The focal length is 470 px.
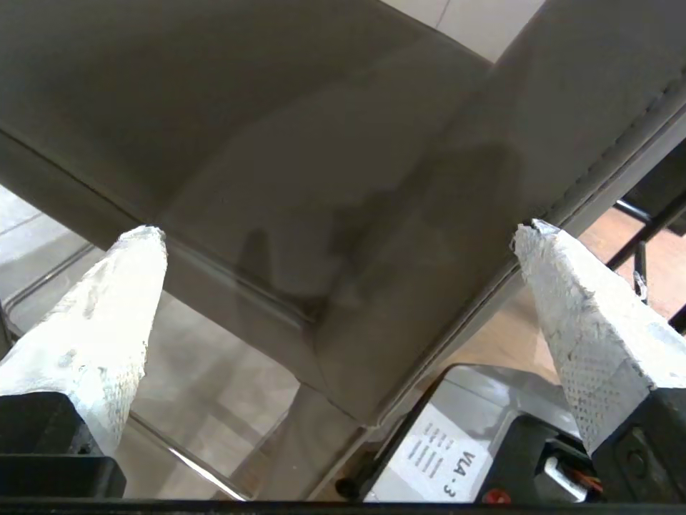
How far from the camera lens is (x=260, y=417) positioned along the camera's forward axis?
79.6cm

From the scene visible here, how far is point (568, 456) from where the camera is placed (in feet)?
2.05

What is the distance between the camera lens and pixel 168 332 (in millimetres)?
828

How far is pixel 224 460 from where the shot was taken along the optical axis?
2.399 ft

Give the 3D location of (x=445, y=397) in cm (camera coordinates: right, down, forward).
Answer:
(13.5, 18.6, 62.9)

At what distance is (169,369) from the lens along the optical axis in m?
0.78

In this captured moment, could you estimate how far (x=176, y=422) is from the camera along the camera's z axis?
0.74m

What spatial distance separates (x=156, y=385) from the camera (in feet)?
2.51

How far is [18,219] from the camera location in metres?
0.89

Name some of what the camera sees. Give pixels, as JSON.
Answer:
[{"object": "backrest", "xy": [299, 187]}]

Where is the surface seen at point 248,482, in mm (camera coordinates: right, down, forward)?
(-153, 362, 728)
